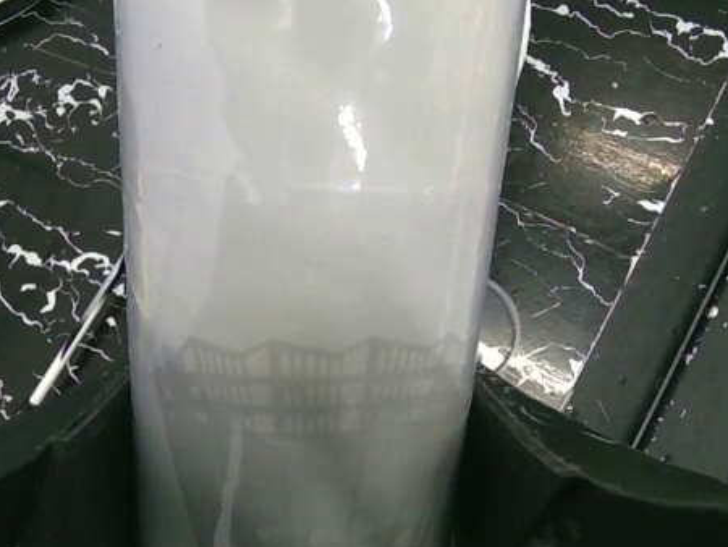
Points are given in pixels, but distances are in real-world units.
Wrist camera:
distance the point at (112, 190) and the point at (453, 329)
Round it. Say it as you would aloud. Thirty-seven centimetres
How much further away from here is the point at (97, 16) than the point at (429, 322)? Round it. Say it as you would aloud. Thirty-six centimetres
Which sits in front relative to the camera, the point at (112, 190) or the point at (453, 329)? The point at (453, 329)
